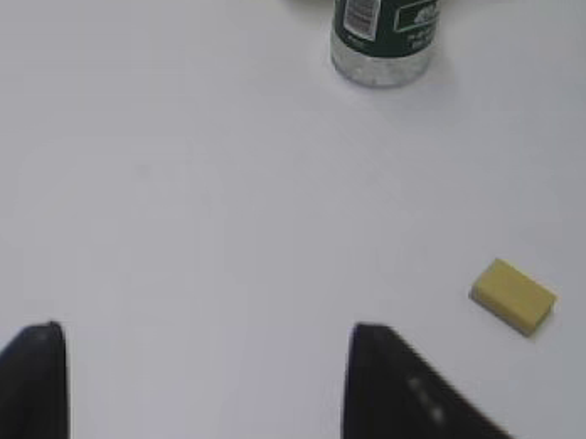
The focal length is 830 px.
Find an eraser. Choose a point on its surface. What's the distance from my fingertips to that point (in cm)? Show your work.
Where the fingertips would meet: at (204, 406), depth ≈ 12.0 cm
Eraser: at (506, 291), depth ≈ 38.5 cm
Ahead = object depth - fingertip depth = 38.5 - 12.0 = 26.5 cm
Right of the fingertips ≈ 14.5 cm
Down from the fingertips ≈ 2.4 cm
Straight-line distance = √(ahead² + right² + down²) = √(26.5² + 14.5² + 2.4²) = 30.3 cm
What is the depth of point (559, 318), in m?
0.386
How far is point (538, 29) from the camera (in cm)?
51.5
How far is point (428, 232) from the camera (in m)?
0.421
